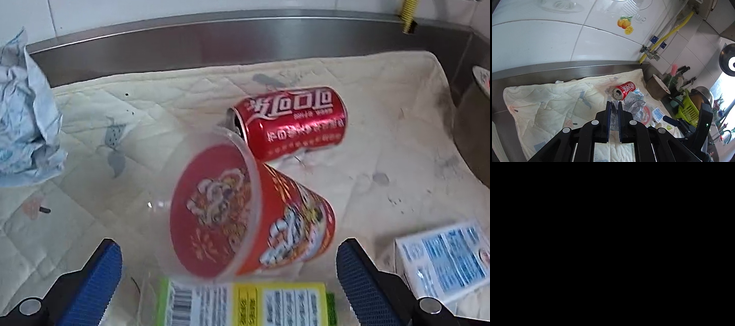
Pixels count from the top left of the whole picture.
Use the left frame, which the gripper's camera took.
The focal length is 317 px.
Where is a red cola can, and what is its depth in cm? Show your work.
Location: (292, 121)
Edge pixels: (281, 89), (297, 151)
Size in pixels = sqrt((297 - 281)^2 + (151 - 89)^2) = 64 px
Physical size: about 6.0 cm
Distance = focal length * physical size / size in pixels = 317 * 6.0 / 64 = 29.7 cm
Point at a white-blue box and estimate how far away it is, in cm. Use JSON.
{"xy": [451, 262], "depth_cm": 19.5}
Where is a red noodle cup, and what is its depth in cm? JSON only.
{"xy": [253, 216], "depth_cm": 15.2}
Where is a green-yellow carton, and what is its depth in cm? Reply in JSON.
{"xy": [245, 313], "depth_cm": 16.5}
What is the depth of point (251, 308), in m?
0.17
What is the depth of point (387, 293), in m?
0.08
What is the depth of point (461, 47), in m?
0.42
